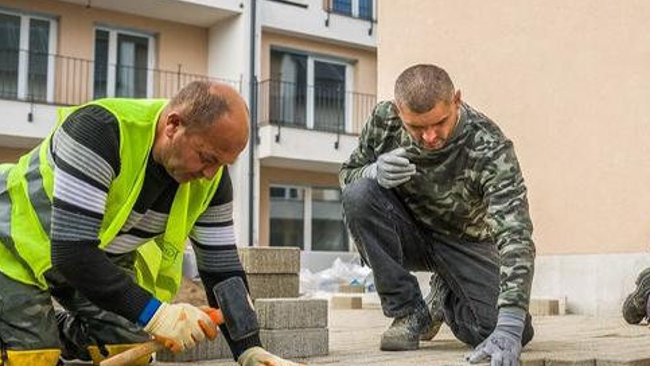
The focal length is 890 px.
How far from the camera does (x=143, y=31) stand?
15.4 meters

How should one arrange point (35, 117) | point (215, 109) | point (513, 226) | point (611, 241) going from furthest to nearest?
point (35, 117) → point (611, 241) → point (513, 226) → point (215, 109)

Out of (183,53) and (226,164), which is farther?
(183,53)

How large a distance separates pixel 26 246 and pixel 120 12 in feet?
41.9

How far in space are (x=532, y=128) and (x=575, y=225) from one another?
837 mm

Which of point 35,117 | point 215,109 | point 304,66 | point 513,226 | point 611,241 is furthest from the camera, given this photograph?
point 304,66

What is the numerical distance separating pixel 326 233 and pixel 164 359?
42.3 ft

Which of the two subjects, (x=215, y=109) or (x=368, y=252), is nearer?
(x=215, y=109)

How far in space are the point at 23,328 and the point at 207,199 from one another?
70 cm

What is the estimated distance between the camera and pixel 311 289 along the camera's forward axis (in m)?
11.9

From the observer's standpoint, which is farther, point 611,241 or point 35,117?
point 35,117

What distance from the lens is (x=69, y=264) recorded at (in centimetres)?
256

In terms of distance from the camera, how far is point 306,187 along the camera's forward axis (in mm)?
16216

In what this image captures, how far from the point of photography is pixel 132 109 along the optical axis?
276 cm

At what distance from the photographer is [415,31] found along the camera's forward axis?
780 centimetres

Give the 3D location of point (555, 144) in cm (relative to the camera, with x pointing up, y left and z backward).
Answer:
(29, -173, -658)

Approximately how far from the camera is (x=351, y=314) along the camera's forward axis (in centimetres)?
708

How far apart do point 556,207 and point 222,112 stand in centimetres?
448

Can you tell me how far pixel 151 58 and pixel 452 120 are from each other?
12932 millimetres

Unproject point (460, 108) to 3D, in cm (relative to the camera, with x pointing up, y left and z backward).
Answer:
(29, -52, -338)

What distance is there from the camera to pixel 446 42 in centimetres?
749

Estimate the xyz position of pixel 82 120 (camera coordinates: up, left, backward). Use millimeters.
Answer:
(189, 721, -2701)

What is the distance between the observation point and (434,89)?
3084mm
